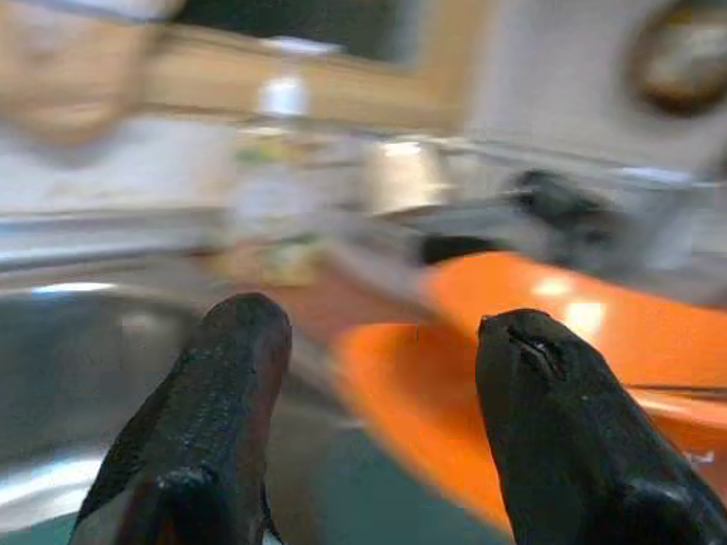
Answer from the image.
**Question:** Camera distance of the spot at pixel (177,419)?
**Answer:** That's 64 millimetres.

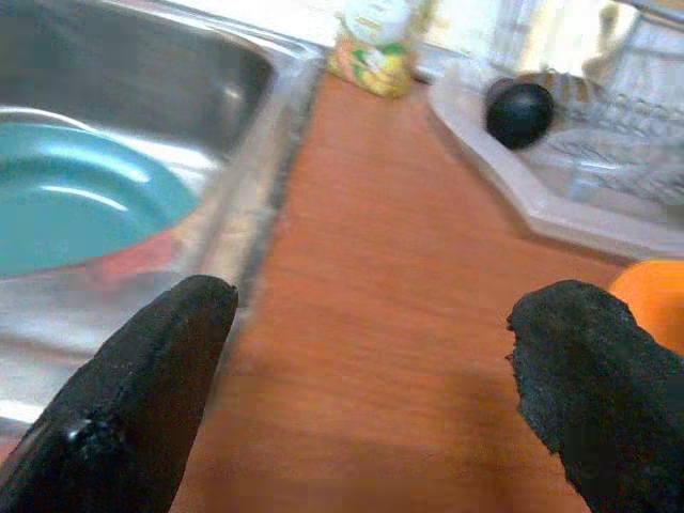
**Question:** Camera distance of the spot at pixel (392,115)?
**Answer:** That's 359 millimetres.

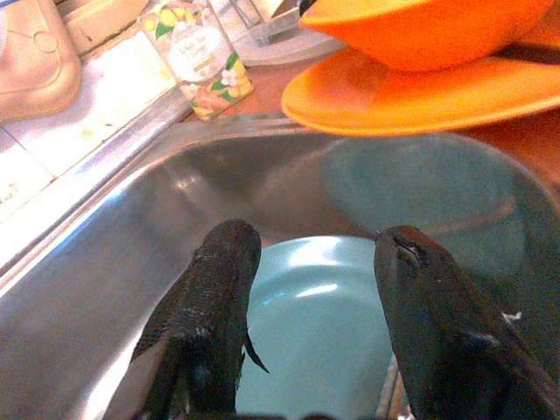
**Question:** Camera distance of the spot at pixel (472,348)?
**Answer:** That's 60 millimetres.

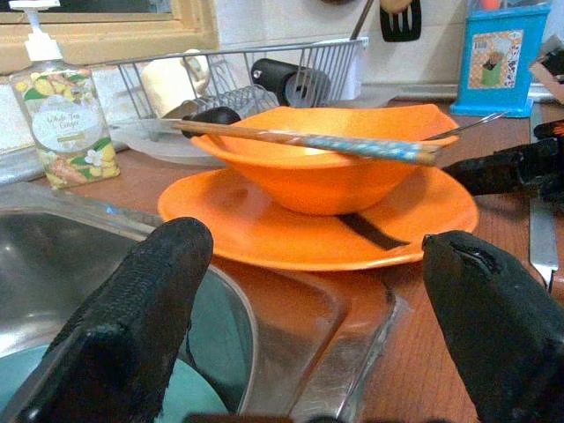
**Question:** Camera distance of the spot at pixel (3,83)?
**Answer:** That's 430 millimetres.

